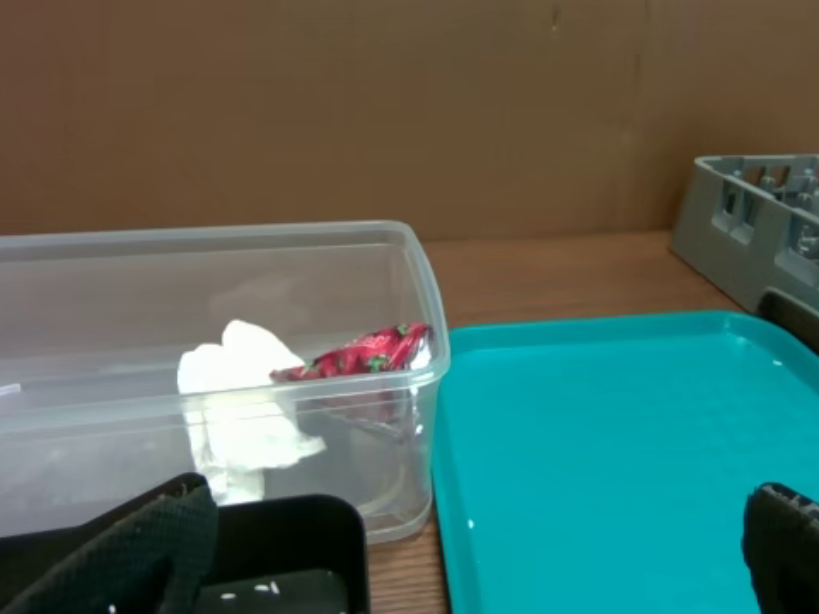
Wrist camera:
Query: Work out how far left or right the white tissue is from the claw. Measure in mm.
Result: left: 101
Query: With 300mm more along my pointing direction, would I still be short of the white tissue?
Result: No
